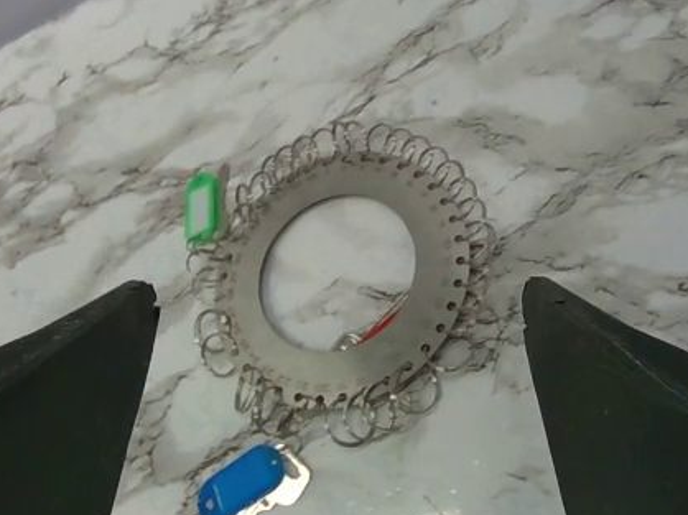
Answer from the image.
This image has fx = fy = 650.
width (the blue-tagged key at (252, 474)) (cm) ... 2
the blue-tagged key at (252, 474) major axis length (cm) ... 5
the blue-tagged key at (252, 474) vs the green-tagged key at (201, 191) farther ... green-tagged key
